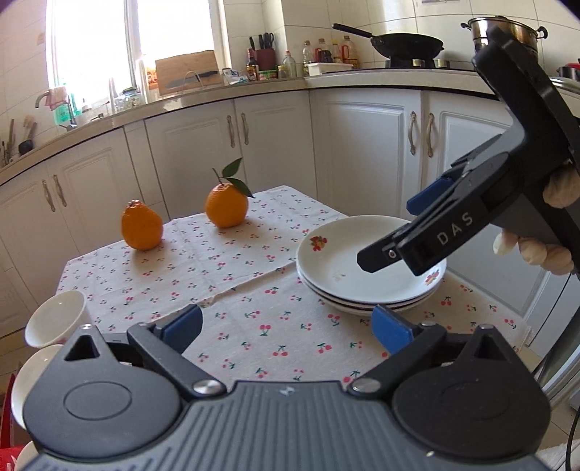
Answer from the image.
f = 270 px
Prompt: I'm wondering how far the spot at pixel [66, 219] is from the spot at pixel [306, 75]. (Unit: millimetres)
Response: 1369 millimetres

Prompt: From the camera, how far is the spot at pixel [66, 219] in millimetres?
Response: 838 millimetres

Prompt: Let me know the depth of the spot at pixel [118, 48]. (Unit: millimetres)
Response: 1029 millimetres

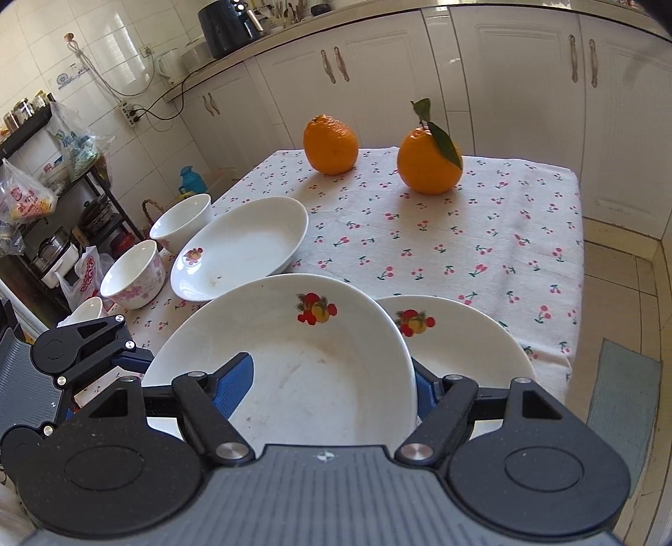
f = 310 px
Prompt: I'm wondering how far the spot at pixel [302, 363] is from the spot at pixel [511, 294]. (Unit: millimetres)
Response: 183 millimetres

Prompt: From the camera, how far is the spot at pixel [154, 259] in millimetres?
Response: 372 millimetres

Prompt: Let me know the depth of the spot at pixel [542, 285]. (Unit: millimetres)
Response: 224 millimetres

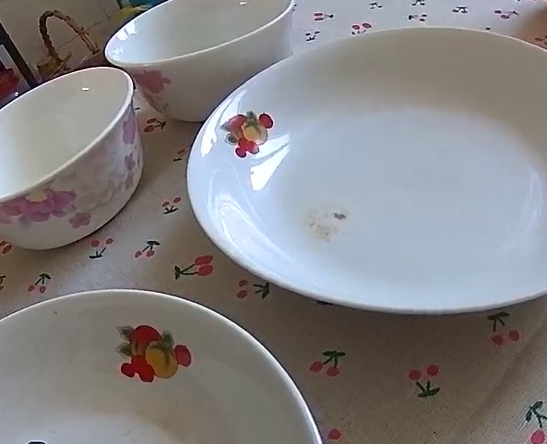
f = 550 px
Prompt: I'm wondering how far the spot at pixel [256, 139] is from the spot at pixel [422, 199]. (Unit: millimetres)
Response: 80 millimetres

Prompt: From the camera, how far is the spot at pixel [256, 139] in millimetres?
Response: 256 millimetres

Prompt: Let me know the depth of the spot at pixel [235, 49]. (Unit: millimetres)
Response: 262 millimetres

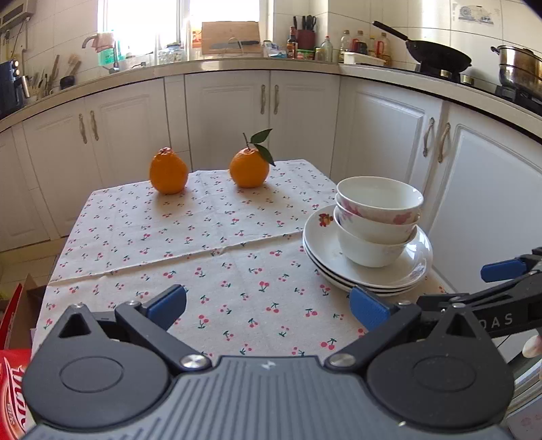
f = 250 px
Prompt: I'm wondering how far the spot at pixel [228, 351] is from the spot at pixel [386, 61]. (Unit: millimetres)
Response: 1696 millimetres

Prompt: From the camera, how far is the spot at pixel [252, 165] in millimetres?
Response: 478 millimetres

Prompt: Let me know the depth of the spot at pixel [254, 144]. (Unit: millimetres)
Response: 472 millimetres

